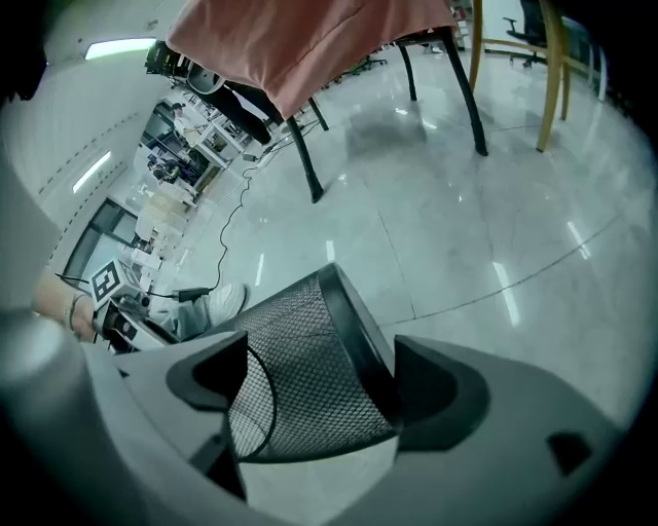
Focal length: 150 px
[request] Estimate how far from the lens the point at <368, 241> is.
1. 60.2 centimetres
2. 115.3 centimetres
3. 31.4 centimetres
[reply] 3. 31.4 centimetres
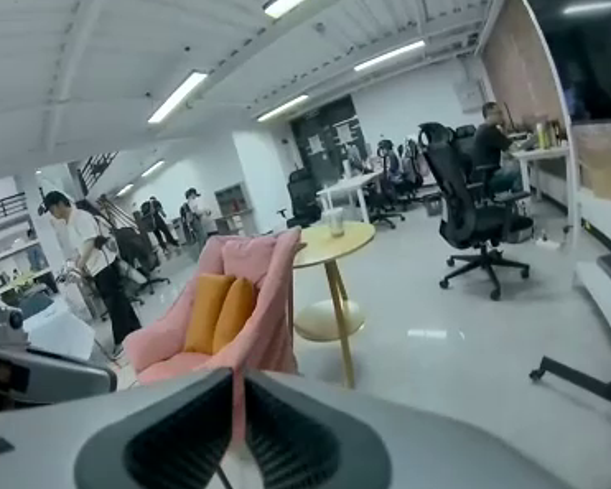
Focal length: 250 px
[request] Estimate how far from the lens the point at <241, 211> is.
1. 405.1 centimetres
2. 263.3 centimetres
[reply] 1. 405.1 centimetres
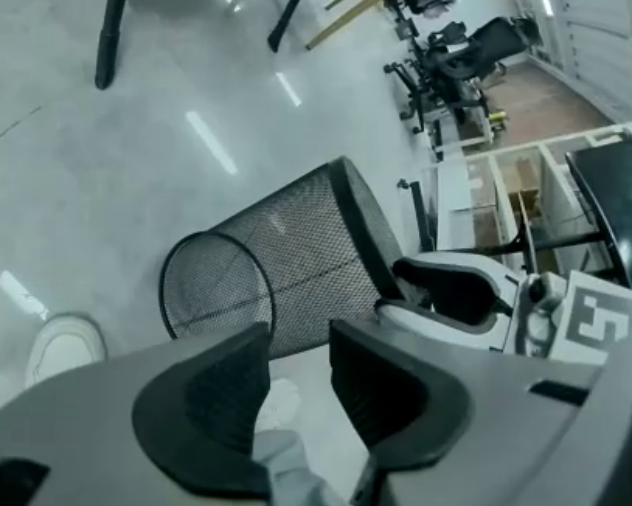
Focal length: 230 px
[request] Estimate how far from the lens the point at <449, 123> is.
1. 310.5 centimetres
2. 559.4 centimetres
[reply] 1. 310.5 centimetres
